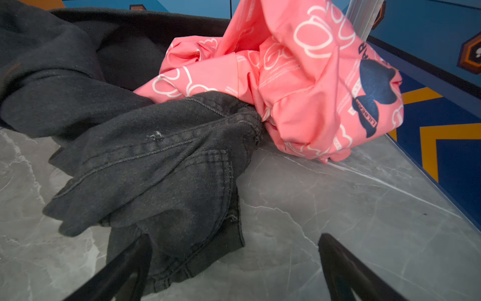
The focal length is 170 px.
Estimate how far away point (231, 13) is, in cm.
35.4
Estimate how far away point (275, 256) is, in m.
0.157
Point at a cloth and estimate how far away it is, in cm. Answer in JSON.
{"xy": [313, 44], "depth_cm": 10.9}
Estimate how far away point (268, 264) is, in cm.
15.3
